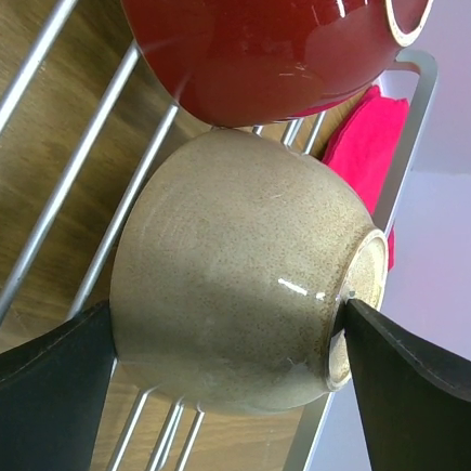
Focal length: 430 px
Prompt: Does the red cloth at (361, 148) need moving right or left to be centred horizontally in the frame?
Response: Left.

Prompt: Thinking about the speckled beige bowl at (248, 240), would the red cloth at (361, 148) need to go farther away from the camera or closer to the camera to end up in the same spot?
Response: Closer.

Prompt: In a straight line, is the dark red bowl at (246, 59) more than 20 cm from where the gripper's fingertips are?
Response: No.

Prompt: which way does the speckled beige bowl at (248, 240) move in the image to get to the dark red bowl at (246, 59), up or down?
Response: Up.

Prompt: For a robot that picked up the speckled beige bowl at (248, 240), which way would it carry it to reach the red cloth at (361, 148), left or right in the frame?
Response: Right.

